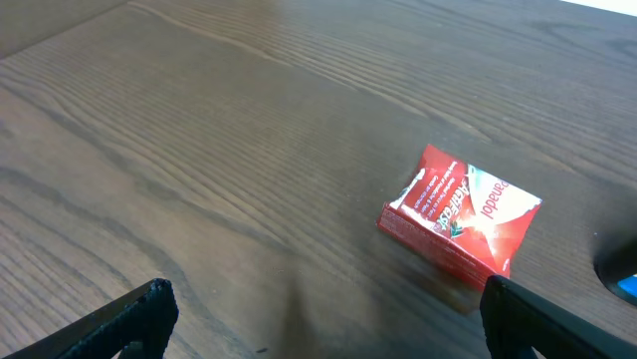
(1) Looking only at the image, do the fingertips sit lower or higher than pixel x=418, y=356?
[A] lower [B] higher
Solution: B
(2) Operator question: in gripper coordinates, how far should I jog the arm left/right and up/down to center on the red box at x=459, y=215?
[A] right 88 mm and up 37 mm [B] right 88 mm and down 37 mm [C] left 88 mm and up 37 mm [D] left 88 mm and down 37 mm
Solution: B
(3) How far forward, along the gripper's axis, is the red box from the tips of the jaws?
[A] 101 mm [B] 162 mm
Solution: A
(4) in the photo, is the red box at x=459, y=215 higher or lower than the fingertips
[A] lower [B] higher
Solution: B
